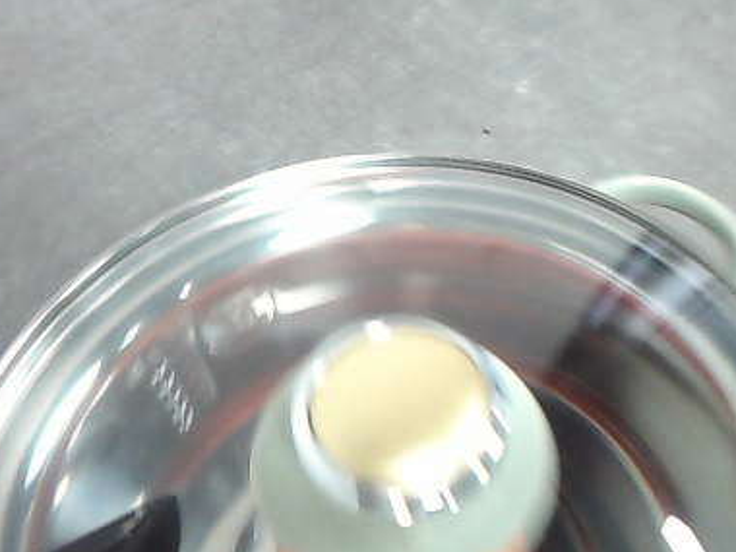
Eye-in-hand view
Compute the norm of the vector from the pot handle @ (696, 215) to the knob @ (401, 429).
Roughly 16.3 centimeters.
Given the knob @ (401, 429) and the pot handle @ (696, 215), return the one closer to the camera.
The knob.
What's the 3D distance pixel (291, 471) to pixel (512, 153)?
Roughly 31.7 centimeters.
